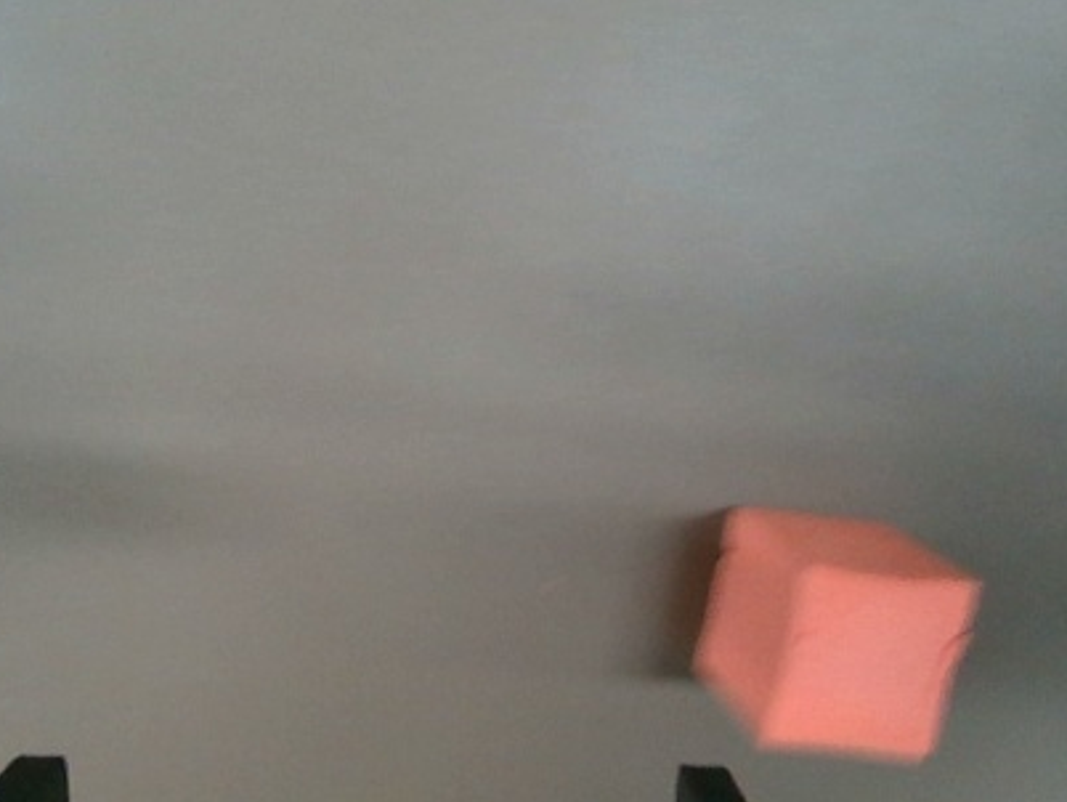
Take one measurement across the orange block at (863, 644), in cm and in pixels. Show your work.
Actual size: about 8.1 cm
Edges: (707, 609), (956, 665)
Size in the image = sqrt((956 - 707)^2 + (665 - 609)^2) = 255 px
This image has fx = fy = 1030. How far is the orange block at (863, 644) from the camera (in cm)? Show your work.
Depth = focal length * actual size / size in the image = 1030 * 8.1 / 255 = 32.7 cm
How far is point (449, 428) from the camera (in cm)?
35.3
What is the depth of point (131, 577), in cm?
35.4
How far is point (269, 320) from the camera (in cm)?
33.9
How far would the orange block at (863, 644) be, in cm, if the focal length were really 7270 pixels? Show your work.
Depth = focal length * actual size / size in the image = 7270 * 8.1 / 255 = 230.9 cm
